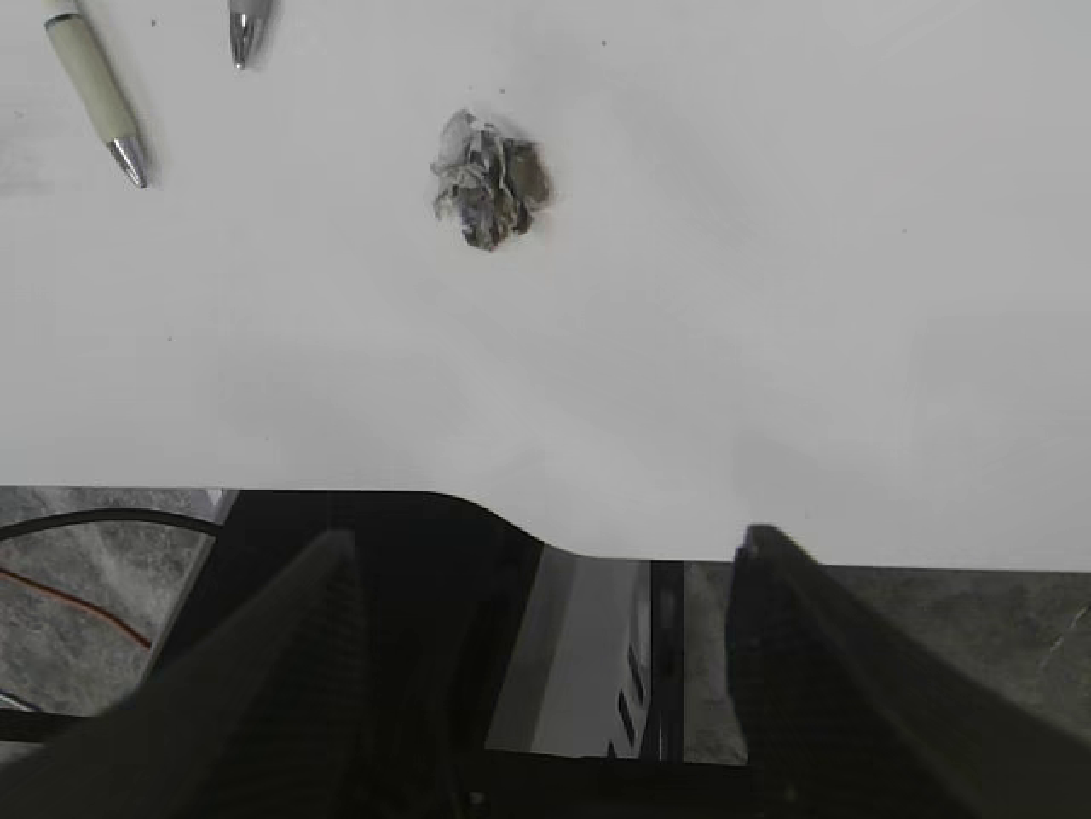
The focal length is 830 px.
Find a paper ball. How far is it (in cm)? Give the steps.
Pixel: (490, 180)
Edge pixels: (461, 234), (513, 129)
Span in the image = sqrt((513 - 461)**2 + (234 - 129)**2) = 117 px
Real span ~ 3.7 cm
Depth = focal length * real span / span in the image = 830 * 3.7 / 117 = 26.2 cm
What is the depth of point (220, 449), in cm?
31.1
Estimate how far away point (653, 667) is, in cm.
99.5
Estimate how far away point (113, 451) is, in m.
0.32
